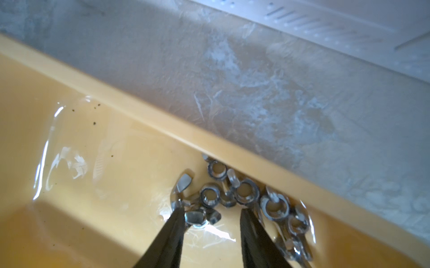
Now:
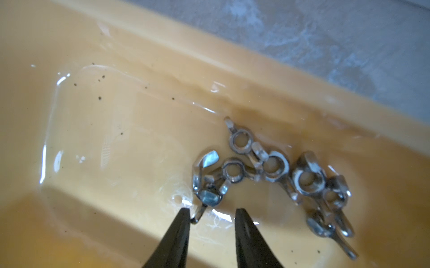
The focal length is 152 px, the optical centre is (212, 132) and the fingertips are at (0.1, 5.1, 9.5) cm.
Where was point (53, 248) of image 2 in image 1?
[40, 262]
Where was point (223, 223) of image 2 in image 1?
[200, 243]
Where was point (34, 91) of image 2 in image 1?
[36, 116]
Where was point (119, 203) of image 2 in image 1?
[107, 218]
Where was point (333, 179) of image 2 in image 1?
[295, 207]
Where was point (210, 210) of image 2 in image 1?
[190, 230]
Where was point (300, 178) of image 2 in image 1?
[267, 204]
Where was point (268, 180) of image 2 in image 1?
[239, 205]
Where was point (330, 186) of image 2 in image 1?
[293, 212]
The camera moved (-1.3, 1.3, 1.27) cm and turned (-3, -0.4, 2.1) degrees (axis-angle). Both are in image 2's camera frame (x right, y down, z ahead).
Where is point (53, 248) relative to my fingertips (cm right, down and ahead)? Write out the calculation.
Match in image 1: (40, 262)
Lens distortion: small
With the camera's turn undone = (40, 262) rotated by (3, 0.4, -2.1) degrees = (54, 254)
Shift in y = 254 - 248 = 6 px, too small to triangulate
Depth ~ 11.5 cm
Right of the camera ~ -12.1 cm
Down from the camera ~ 8.3 cm
Offset = (right, down, depth) - fingertips = (-12.1, 8.3, 11.5) - (0.1, 5.1, 9.5) = (-12.2, 3.2, 2.0) cm
Would closing now pinch that exact spot? no
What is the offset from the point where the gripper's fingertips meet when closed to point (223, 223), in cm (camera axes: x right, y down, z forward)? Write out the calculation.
Match in image 1: (200, 243)
Lens distortion: small
With the camera's turn undone = (200, 243) rotated by (3, 0.4, -2.1) degrees = (205, 232)
Shift in x = 205 - 223 = -18 px
Pixels from centre = 205 - 212 = -7 px
Depth = (focal length * move right - pixels from centre * move ahead) / shift = (152 * (-1.3) - (-7) * 1.27) / (-18) = (-197.6 - (-8.89)) / (-18) = -188.71 / (-18) = 10.5 cm
Right of the camera ~ 0.8 cm
Down from the camera ~ 5.9 cm
Offset = (right, down, depth) - fingertips = (0.8, 5.9, 10.5) - (0.1, 5.1, 9.5) = (0.7, 0.8, 1.0) cm
Would closing now pinch that exact spot? maybe
